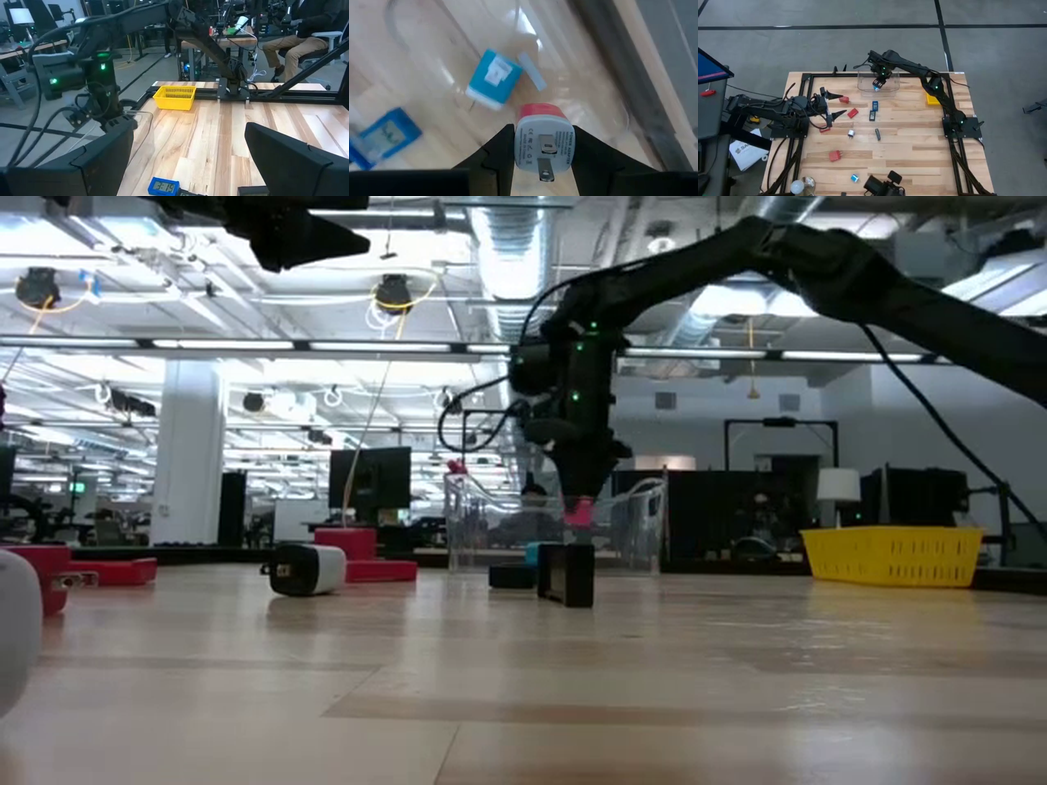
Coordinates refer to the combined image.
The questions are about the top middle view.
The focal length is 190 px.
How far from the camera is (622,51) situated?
0.167 meters

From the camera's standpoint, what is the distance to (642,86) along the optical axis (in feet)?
0.567

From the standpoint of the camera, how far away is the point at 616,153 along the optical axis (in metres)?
0.070

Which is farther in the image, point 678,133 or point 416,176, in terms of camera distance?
point 678,133

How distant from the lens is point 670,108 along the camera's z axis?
0.179 metres

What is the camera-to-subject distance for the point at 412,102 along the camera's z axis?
18.1 centimetres

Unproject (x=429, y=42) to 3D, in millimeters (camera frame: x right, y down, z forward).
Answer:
(-84, -50, 167)

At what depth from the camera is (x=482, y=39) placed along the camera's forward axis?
16.7 centimetres

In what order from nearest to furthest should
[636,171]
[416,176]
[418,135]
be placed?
[416,176], [636,171], [418,135]

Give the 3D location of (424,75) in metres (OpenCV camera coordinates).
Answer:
(-0.093, -0.021, 0.175)

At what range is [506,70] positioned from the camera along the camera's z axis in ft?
0.451

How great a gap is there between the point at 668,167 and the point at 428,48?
0.891ft

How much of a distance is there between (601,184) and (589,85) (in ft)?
0.407

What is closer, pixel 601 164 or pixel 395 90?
pixel 601 164

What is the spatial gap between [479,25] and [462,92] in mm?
63

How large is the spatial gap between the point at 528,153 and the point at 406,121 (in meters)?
0.145

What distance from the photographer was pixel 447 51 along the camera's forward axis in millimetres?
169
